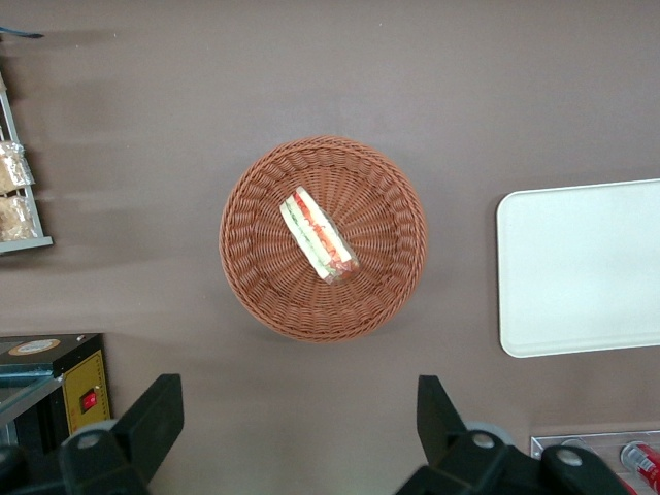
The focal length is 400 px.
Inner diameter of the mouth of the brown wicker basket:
11 inches
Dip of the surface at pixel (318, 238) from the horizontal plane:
42 degrees
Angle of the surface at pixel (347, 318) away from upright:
42 degrees
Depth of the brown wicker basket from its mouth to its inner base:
2 inches
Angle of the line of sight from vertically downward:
7 degrees
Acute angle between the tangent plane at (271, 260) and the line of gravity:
89 degrees
